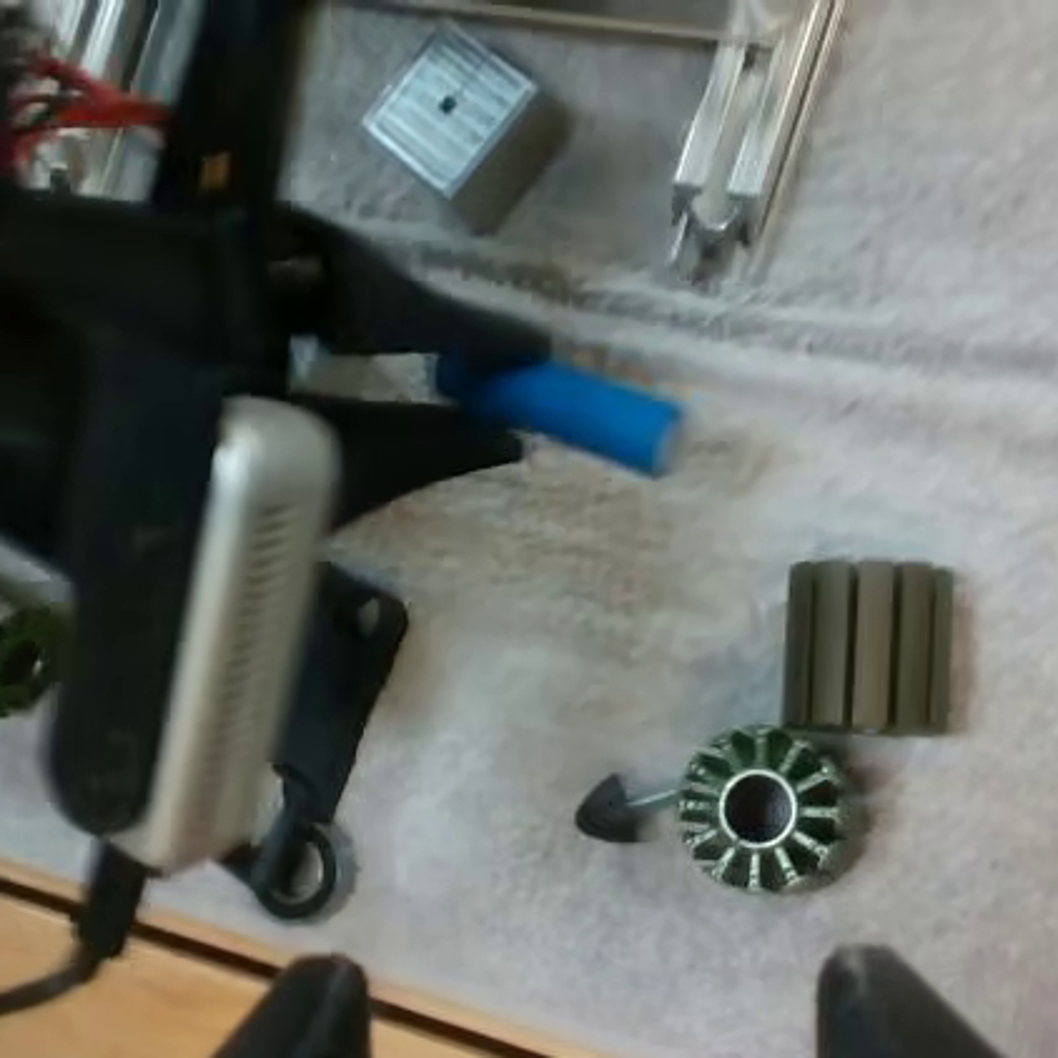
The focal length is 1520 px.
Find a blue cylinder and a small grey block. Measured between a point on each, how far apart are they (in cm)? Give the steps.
Blue cylinder: pixel (572, 414), depth ≈ 36.1 cm
Small grey block: pixel (462, 114), depth ≈ 43.2 cm
Gap across the image ≈ 9.9 cm
Depth gap = 43.2 - 36.1 = 7.1 cm
Distance = sqrt(gap across the image^2 + depth gap^2) = sqrt(9.9^2 + 7.1^2) = 12.2 cm
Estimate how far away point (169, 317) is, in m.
0.27
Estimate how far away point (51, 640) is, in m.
0.48
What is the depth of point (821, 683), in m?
0.38
